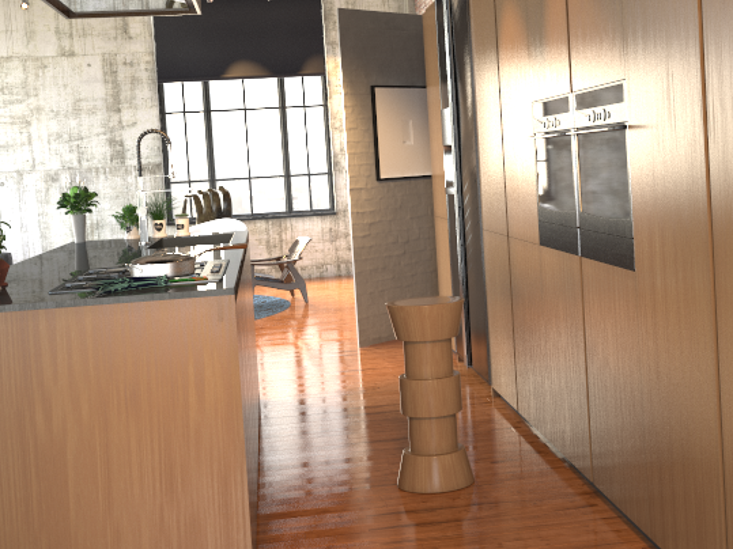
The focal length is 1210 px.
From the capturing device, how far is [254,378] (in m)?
7.68

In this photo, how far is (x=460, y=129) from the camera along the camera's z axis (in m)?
8.97

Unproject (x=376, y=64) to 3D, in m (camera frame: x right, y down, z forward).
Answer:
(0.09, -1.98, 11.32)

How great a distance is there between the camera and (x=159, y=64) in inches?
710

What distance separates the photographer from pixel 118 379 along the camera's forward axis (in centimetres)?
464

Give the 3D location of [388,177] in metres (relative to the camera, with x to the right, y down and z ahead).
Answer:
(0.21, -0.92, 11.43)

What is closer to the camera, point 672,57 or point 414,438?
point 672,57

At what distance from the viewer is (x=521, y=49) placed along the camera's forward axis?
6735 millimetres

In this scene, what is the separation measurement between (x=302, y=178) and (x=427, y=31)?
27.0 ft

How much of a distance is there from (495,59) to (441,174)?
2.77 m

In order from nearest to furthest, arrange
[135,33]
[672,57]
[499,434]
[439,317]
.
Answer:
[672,57] < [439,317] < [499,434] < [135,33]

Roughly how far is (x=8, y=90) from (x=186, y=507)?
14.4 m

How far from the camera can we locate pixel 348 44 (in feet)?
36.3

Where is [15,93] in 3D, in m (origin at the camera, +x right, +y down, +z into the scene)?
(-5.06, -2.64, 17.93)

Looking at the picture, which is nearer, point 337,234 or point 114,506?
point 114,506

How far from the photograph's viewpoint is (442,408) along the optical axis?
620 centimetres

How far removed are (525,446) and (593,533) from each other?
1682mm

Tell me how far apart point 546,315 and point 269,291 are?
415 inches

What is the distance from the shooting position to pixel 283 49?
1816cm

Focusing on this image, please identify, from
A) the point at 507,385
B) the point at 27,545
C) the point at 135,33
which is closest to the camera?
the point at 27,545

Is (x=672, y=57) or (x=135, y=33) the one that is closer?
(x=672, y=57)

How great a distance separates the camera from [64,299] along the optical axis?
15.2ft

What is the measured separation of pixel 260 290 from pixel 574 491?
11474 millimetres
